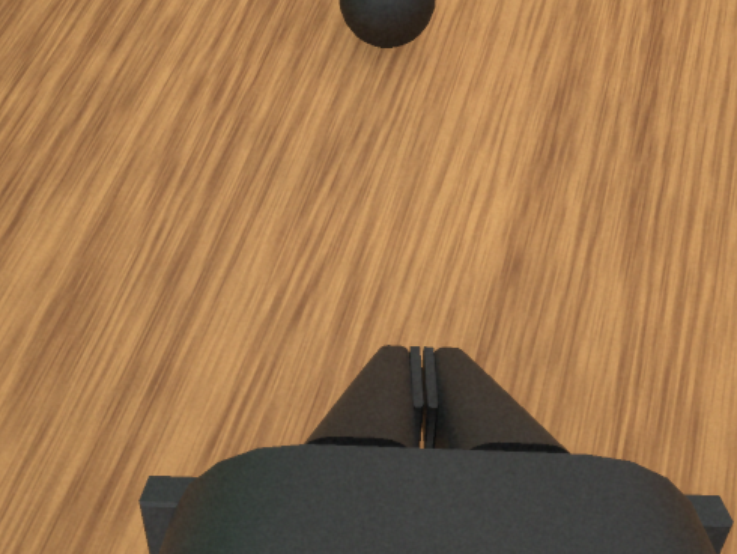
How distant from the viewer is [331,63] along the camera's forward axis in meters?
0.297

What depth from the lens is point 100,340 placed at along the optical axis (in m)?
0.244

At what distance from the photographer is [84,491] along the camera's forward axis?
222mm

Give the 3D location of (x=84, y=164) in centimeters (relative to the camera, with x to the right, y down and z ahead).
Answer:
(-11.2, -4.4, 27.7)

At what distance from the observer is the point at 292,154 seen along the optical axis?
27.7 cm

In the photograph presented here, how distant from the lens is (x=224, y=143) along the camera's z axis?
280 mm

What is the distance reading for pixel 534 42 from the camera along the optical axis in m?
0.300

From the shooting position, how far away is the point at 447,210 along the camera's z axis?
26.5 cm

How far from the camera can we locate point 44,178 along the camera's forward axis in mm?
274

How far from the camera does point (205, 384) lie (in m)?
0.237

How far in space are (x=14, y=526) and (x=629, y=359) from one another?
0.684 ft

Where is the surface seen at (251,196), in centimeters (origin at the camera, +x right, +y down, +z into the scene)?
(-4.5, -3.1, 26.9)

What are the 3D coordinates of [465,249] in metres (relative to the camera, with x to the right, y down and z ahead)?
(0.036, -0.010, 0.258)

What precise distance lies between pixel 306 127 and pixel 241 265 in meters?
0.066

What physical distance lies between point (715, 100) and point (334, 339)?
18.6 centimetres
